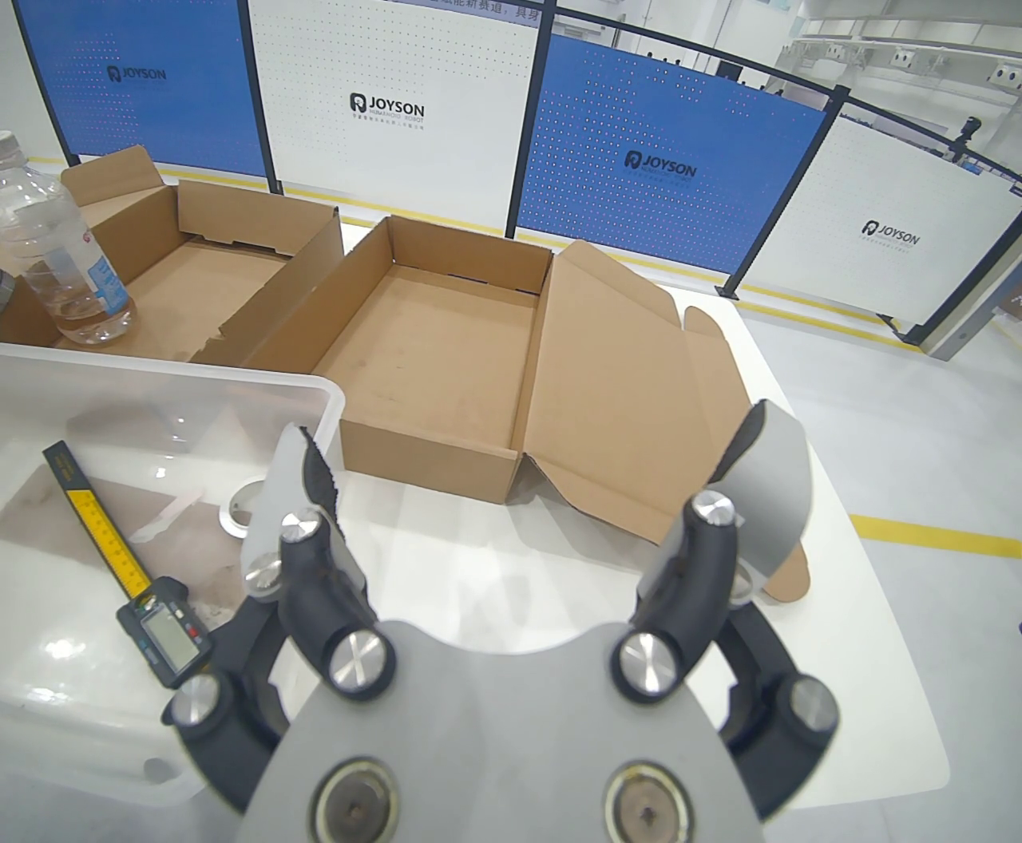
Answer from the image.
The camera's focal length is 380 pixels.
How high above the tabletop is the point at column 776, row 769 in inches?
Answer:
8.2 inches.
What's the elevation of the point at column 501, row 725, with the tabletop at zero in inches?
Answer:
8.2 inches.
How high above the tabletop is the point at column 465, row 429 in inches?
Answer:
0.0 inches.
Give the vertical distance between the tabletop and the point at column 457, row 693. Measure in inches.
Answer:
8.2 inches.
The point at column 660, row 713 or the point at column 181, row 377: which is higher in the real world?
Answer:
The point at column 660, row 713.
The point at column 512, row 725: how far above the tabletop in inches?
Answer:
8.3 inches.
